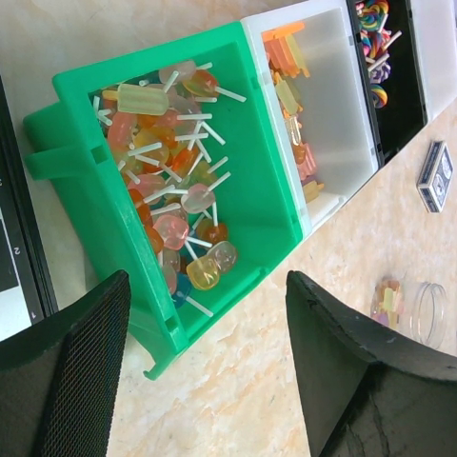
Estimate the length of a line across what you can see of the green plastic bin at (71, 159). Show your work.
Actual size: about 13.1 cm
Edge pixels: (78, 234), (284, 174)
Size in the image = sqrt((284 - 78)^2 + (234 - 174)^2) = 215 px
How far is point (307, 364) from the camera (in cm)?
11.8
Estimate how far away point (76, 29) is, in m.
0.245
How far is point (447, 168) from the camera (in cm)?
63.5
